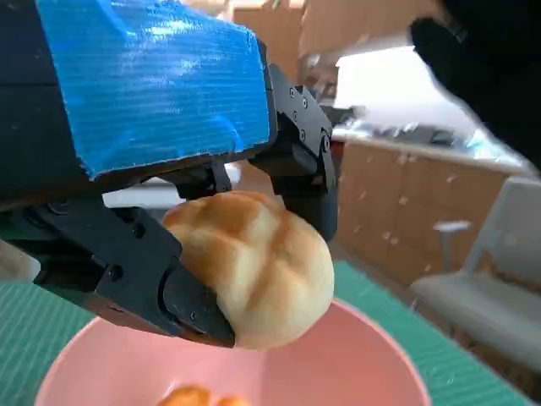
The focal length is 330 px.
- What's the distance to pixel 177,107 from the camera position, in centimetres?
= 6.6
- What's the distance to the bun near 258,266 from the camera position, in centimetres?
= 12.2
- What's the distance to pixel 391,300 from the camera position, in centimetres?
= 46.2
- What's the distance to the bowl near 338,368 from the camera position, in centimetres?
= 23.6
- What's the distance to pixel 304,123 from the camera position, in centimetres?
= 13.1
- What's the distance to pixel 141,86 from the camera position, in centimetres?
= 6.0
